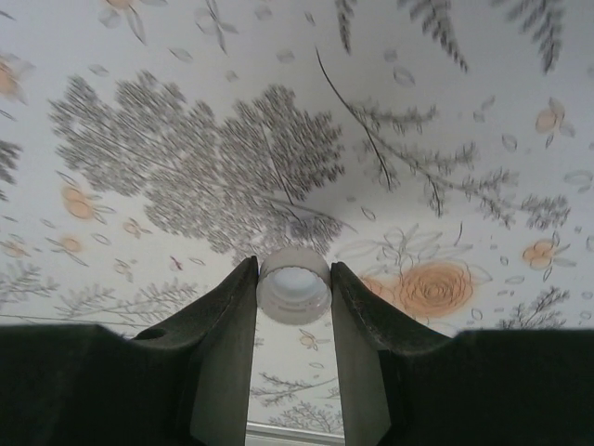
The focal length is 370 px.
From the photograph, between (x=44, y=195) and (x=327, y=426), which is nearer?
(x=44, y=195)

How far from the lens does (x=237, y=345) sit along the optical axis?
0.294 feet

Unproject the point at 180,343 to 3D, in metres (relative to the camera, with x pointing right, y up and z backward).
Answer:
(-0.021, -0.021, -0.063)

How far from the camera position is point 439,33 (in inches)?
4.92

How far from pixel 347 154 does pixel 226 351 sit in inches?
3.86

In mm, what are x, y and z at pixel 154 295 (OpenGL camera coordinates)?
(-79, -40, -199)

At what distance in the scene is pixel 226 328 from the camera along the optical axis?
8.0 centimetres

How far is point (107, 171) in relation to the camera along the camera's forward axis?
0.524 feet

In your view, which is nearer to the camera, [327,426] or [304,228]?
[304,228]

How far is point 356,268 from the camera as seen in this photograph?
18.3 cm

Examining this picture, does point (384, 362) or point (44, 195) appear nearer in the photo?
point (384, 362)

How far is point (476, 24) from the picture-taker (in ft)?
0.403

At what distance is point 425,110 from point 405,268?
0.256ft

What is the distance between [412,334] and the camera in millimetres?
74

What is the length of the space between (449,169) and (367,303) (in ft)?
0.272

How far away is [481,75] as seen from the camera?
13.2cm

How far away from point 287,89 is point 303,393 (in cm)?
19.5

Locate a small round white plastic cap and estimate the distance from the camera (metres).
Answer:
[294, 289], 0.141 metres
